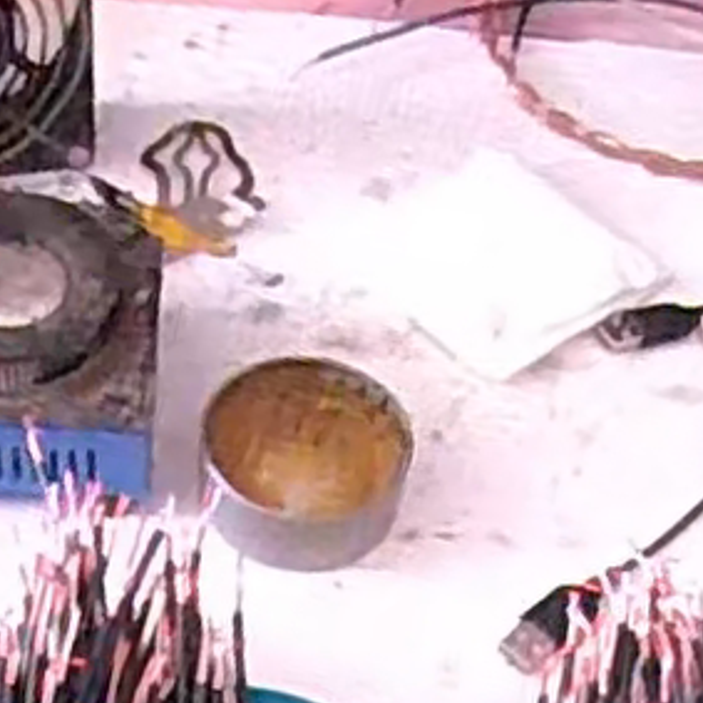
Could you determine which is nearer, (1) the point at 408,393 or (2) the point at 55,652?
(2) the point at 55,652

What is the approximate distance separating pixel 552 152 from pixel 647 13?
0.085 metres

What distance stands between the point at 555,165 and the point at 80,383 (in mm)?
228

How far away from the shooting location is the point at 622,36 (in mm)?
656

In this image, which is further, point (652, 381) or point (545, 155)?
point (545, 155)

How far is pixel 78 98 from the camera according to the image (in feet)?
1.847

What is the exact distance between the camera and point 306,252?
566 millimetres

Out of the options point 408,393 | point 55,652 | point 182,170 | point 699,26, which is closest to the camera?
point 55,652

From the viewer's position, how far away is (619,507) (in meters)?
0.505

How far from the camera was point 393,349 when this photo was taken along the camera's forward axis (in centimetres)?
54.0

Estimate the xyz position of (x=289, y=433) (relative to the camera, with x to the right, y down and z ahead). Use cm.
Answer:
(-2.0, 2.6, 50.0)

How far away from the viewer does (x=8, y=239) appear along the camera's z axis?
47.7 cm

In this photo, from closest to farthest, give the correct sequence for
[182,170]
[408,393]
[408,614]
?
[408,614], [408,393], [182,170]

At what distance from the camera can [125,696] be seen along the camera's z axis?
1.279ft

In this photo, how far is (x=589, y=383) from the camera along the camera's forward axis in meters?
0.540

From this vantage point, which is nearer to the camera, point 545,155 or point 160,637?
point 160,637

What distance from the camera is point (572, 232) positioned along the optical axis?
58.1cm

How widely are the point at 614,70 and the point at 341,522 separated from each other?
25.0 cm

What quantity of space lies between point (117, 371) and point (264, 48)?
0.717ft

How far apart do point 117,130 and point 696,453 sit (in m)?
0.243

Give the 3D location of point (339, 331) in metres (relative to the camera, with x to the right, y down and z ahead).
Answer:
(-0.005, -0.007, 0.545)

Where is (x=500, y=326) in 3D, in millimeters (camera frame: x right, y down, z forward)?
(50, -8, 540)

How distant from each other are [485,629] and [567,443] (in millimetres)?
80
